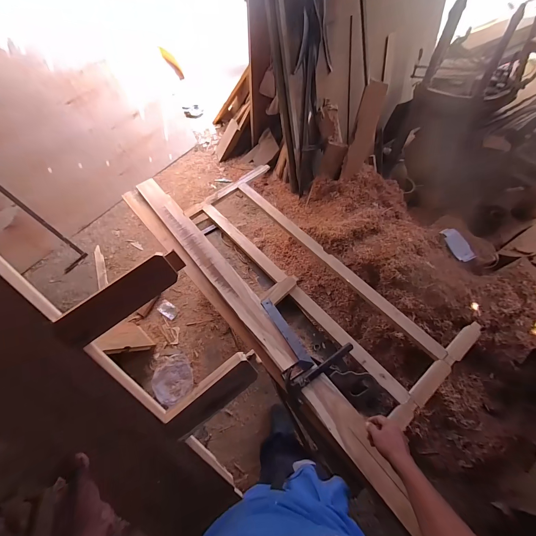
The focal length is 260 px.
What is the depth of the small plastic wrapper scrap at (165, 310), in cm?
162.1
